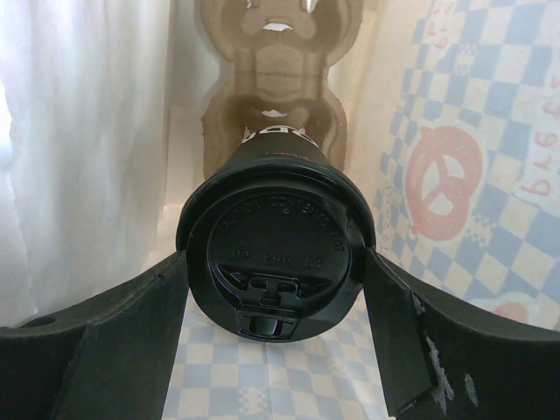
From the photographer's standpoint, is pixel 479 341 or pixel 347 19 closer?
pixel 479 341

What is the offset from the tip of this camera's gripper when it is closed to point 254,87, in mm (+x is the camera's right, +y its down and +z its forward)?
(-18, -115, 110)

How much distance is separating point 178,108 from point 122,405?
241 mm

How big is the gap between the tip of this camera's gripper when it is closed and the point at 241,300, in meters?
0.025

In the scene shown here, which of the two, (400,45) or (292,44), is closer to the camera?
(400,45)

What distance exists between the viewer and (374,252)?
5.49 inches

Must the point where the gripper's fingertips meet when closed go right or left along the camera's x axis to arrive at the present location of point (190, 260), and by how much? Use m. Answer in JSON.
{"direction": "left", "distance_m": 0.036}

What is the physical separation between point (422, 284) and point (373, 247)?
42 mm

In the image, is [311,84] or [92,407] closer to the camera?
[92,407]

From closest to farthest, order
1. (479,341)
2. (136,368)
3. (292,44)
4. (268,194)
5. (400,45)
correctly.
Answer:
(479,341) → (136,368) → (268,194) → (400,45) → (292,44)

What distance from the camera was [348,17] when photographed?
0.242 m

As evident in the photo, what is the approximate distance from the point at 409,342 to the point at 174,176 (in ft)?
0.831

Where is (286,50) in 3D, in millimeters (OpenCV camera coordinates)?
(5, -119, 250)

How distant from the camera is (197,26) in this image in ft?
0.851

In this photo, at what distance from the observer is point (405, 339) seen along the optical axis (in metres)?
0.098

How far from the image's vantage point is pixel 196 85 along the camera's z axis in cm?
27.8

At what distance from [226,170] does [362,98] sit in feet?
0.567

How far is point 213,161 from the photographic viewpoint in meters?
0.290

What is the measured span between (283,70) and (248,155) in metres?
0.134

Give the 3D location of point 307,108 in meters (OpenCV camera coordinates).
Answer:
(0.021, -0.080, 0.264)

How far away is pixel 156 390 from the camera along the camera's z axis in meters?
0.106

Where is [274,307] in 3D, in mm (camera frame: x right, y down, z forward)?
(-3, 42, 153)

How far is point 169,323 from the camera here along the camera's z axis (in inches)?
4.62

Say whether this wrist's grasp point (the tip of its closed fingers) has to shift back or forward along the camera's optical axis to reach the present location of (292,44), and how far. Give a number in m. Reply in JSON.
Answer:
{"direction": "forward", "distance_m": 0.100}

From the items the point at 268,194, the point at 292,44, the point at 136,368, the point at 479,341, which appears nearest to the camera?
the point at 479,341

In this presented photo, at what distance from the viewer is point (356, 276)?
14.6cm

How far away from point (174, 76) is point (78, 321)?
0.236m
